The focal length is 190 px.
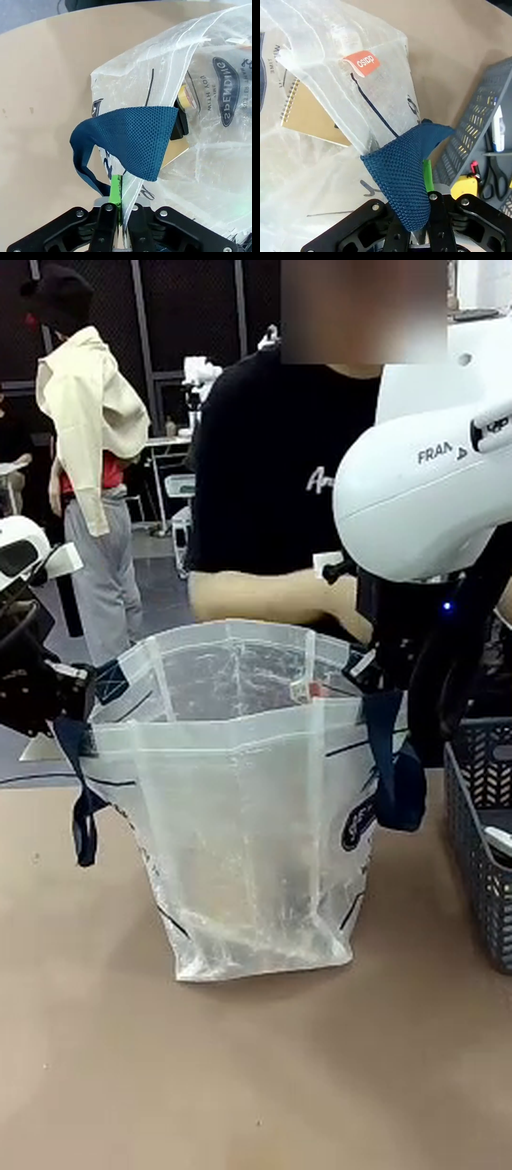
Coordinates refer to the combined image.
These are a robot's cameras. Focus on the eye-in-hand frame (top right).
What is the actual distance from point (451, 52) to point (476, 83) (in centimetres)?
7.4

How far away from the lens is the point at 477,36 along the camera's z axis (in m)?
0.308

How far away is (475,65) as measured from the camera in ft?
1.042

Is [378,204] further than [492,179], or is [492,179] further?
[492,179]

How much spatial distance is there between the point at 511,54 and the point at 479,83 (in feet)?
0.319

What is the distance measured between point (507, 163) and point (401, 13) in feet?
1.211

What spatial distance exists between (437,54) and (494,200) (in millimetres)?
329

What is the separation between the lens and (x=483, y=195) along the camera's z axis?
346 mm

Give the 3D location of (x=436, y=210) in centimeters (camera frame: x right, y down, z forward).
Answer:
(2.4, 4.2, 8.6)

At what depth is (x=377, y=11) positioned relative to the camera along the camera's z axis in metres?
0.335

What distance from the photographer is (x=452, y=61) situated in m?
0.325

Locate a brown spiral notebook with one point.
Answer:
(311, 118)

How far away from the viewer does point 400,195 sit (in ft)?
0.262

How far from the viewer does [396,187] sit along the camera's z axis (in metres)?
0.080

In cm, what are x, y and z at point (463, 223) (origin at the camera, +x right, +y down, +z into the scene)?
(4.0, 5.1, 8.6)

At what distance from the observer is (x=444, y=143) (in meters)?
0.346

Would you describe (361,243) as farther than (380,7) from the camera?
No
